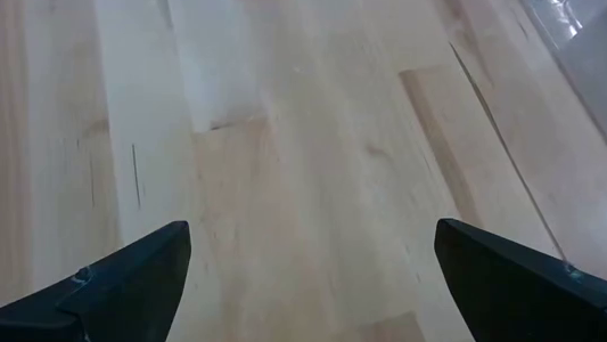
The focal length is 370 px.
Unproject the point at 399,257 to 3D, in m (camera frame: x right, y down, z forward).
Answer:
(0.049, 0.045, 0.195)

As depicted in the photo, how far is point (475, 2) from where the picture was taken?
10.59 inches

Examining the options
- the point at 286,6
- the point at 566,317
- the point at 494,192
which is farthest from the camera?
the point at 286,6

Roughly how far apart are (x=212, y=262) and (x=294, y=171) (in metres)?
0.065

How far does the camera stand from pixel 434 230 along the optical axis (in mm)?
202

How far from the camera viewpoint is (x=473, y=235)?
94 millimetres

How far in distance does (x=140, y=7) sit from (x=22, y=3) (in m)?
0.076

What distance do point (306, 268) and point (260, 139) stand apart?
76mm

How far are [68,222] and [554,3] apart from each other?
0.346 metres

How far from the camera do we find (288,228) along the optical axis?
0.195 m

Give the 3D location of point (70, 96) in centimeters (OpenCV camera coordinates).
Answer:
(-13.7, -4.4, 21.2)

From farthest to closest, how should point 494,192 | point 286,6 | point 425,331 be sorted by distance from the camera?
point 286,6
point 494,192
point 425,331

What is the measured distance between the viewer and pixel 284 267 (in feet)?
0.614

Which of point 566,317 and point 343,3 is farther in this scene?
point 343,3

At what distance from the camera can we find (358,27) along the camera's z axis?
0.823 feet

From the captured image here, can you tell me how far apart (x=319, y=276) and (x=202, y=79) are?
13.4 cm

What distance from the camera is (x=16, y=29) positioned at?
22.6 centimetres

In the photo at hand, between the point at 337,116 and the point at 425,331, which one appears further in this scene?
the point at 337,116

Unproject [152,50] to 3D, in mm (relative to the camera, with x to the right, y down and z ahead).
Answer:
(-95, -75, 229)

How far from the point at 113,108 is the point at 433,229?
19.3 centimetres

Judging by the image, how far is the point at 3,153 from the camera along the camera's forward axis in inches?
7.67

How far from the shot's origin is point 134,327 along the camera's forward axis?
0.073 m
